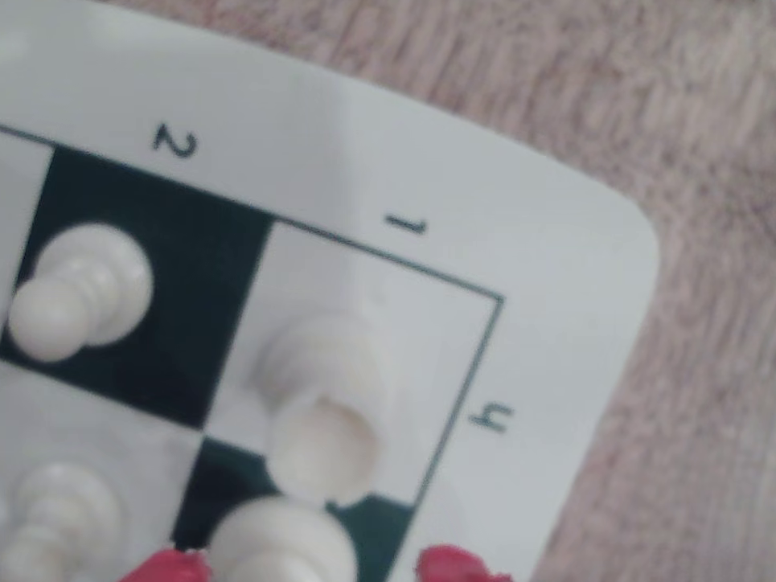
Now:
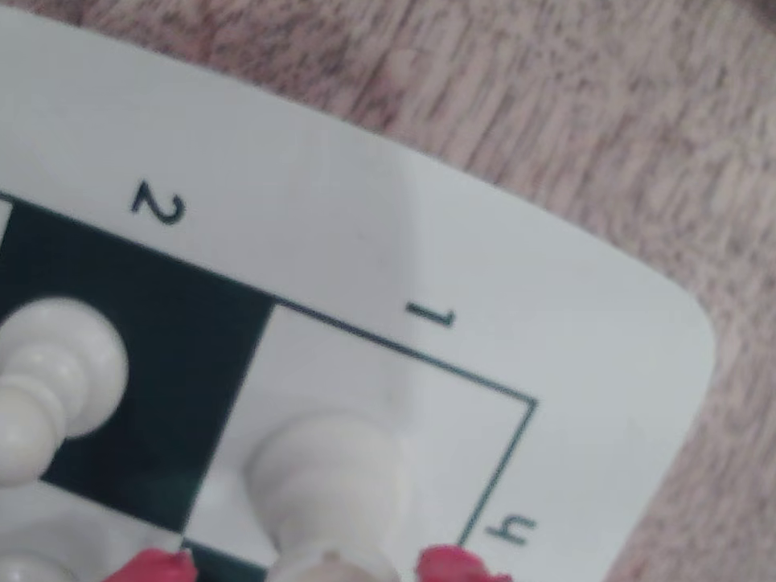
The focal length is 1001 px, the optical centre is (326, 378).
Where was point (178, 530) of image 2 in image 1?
[199, 427]
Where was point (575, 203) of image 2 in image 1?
[523, 126]
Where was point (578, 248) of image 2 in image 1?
[527, 163]
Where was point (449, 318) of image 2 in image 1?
[421, 227]
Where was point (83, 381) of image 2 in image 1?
[115, 289]
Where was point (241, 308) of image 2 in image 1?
[247, 226]
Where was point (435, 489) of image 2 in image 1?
[420, 380]
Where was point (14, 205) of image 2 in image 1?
[55, 149]
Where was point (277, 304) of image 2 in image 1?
[277, 221]
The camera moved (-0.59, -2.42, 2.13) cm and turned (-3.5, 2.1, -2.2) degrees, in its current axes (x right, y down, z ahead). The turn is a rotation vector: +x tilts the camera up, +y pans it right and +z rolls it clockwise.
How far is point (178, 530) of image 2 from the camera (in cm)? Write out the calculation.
Same point in image 1: (199, 427)
Lens distortion: small
With the camera's turn undone = (199, 427) rotated by (3.5, -2.1, 2.2) degrees = (161, 360)
Shift in y = 360 - 530 = -170 px
Pixels from centre = 360 - 378 = -18 px
Depth = (focal length × move down - pixels from centre × move ahead) / shift = (1001 × (-2.42) - (-18) × 2.13) / (-170) = (-2422.42 - (-38.34)) / (-170) = -2384.08 / (-170) = 14.0 cm
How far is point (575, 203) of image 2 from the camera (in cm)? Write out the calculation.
Same point in image 1: (523, 126)
Lens distortion: too large to triangulate
Depth ≈ 12.5 cm
